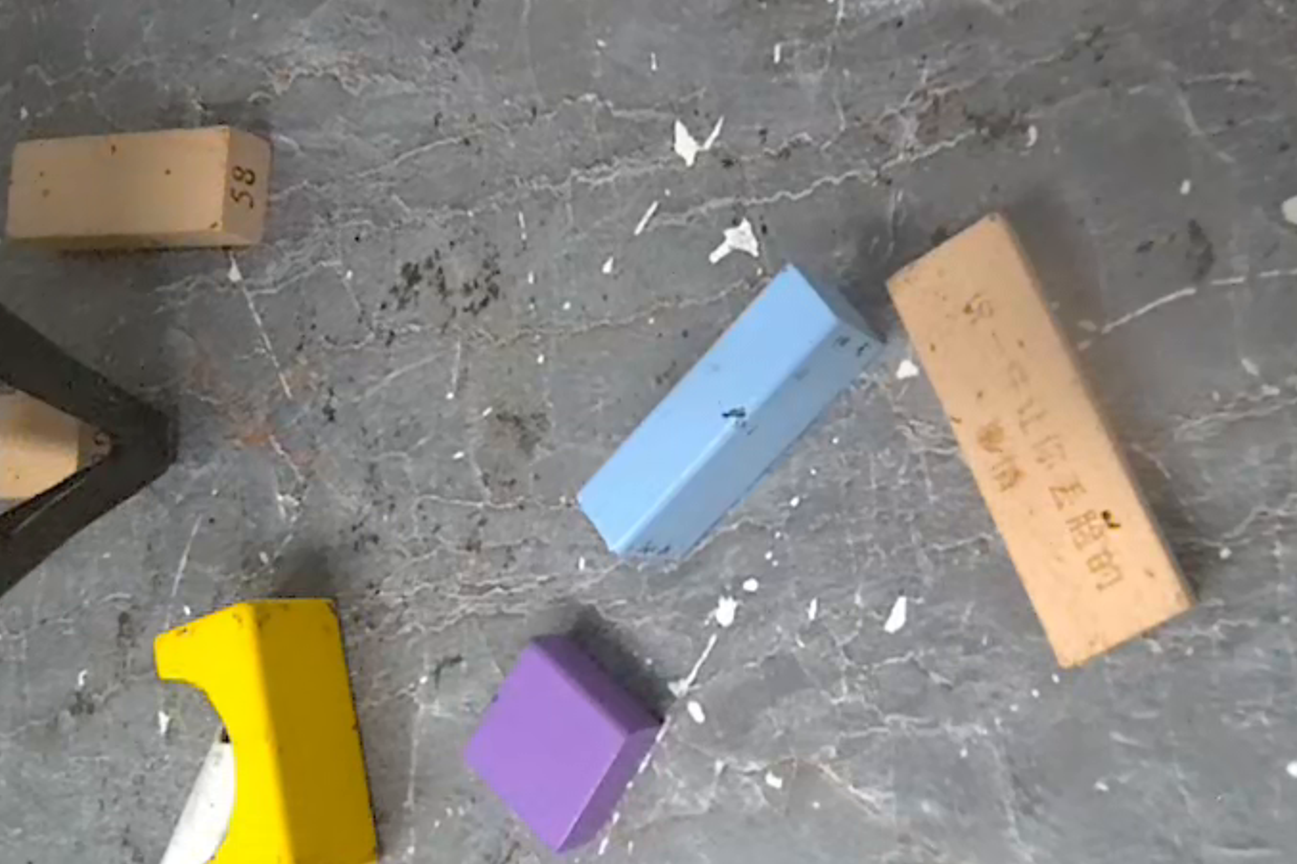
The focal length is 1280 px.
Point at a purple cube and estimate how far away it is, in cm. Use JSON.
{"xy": [558, 750], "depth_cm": 25.9}
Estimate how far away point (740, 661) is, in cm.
26.3
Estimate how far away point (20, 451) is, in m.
0.295
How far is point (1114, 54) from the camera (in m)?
0.244
